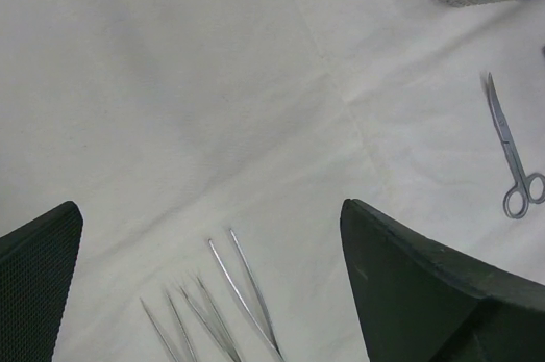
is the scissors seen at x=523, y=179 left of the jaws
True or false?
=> false
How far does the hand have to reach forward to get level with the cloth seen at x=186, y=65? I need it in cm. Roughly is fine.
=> 16 cm
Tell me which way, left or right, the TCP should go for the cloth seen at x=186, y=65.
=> left
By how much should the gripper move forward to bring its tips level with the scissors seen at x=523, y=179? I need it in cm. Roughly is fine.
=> 16 cm
